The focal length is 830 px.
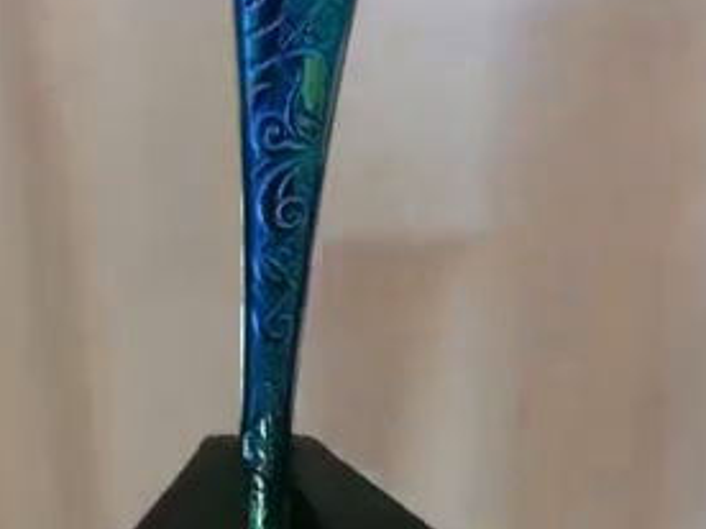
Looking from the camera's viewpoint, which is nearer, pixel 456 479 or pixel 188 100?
pixel 188 100

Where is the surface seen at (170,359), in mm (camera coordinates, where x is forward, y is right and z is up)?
(185, -42, -22)

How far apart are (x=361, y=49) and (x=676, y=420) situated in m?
0.109

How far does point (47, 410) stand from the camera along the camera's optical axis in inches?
7.24

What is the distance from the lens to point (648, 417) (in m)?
0.201

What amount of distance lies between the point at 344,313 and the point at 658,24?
8.5 centimetres

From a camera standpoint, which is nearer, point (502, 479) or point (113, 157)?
point (113, 157)

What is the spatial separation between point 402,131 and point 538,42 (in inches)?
1.24

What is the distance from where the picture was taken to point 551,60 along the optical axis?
18.2 cm

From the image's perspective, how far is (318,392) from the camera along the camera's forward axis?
0.191 meters

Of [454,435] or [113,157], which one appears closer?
[113,157]

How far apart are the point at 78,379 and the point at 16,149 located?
5.4 centimetres

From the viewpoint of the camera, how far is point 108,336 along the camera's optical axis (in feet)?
0.598

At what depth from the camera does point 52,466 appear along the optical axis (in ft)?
0.613

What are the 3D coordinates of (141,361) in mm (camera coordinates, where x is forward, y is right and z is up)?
(184, -48, -22)

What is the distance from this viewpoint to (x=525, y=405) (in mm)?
197

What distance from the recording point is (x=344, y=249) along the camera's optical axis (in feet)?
0.606

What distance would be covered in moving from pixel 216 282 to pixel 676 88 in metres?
0.102

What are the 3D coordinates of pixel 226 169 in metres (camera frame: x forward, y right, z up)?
(0.178, -0.027, 0.020)

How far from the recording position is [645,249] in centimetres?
19.3

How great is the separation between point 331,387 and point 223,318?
0.096 ft
